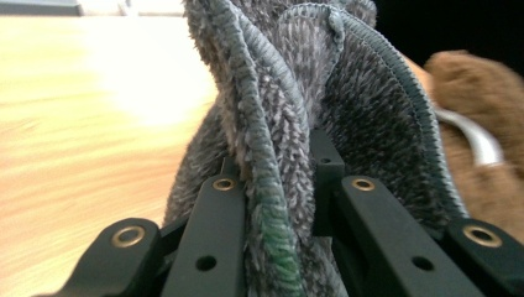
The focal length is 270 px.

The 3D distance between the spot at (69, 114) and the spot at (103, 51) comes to 11.6 cm.
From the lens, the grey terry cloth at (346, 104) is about 13.8 cm away.
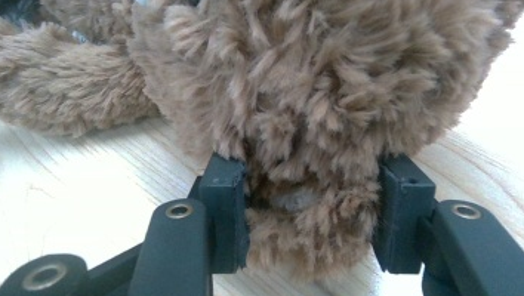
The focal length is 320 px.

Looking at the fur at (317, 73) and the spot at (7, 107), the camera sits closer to the fur at (317, 73).
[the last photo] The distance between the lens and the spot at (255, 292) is 11.4 cm.
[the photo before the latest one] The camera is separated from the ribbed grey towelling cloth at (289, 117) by 8.0 cm.
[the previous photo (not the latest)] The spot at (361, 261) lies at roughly 6.7 cm from the camera.
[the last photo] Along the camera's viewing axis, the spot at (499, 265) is 5.2 cm out.
